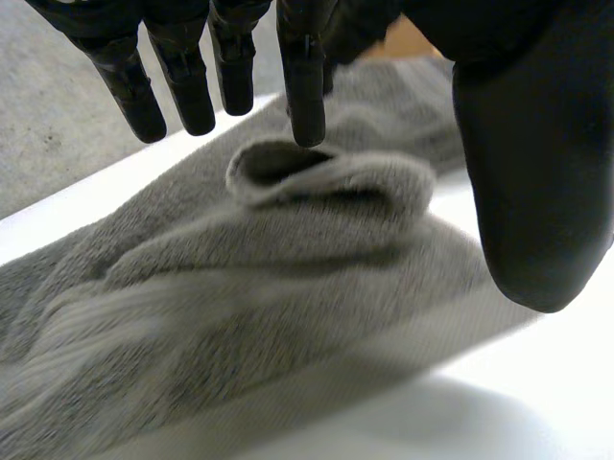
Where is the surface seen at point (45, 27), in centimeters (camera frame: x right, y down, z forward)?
(-40.5, -31.8, 57.6)

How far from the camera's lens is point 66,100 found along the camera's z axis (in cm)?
60.7

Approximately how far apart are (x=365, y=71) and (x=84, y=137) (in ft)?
1.65

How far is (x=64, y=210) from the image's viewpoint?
0.50 m

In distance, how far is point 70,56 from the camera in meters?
0.61

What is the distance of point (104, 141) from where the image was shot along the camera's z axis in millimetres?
659

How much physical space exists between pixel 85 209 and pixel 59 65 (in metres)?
0.29

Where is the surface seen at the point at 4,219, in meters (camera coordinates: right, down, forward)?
(-0.442, -0.019, 0.543)

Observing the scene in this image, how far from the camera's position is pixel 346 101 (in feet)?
1.23

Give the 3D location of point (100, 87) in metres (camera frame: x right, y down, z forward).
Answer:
(-0.360, -0.253, 0.647)

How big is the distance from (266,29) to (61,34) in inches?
20.16

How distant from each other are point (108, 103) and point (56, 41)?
0.11m

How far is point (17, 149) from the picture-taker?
0.56 meters

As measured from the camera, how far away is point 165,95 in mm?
748

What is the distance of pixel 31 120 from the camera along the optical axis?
56.9 cm

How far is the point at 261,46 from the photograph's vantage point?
95.5 cm
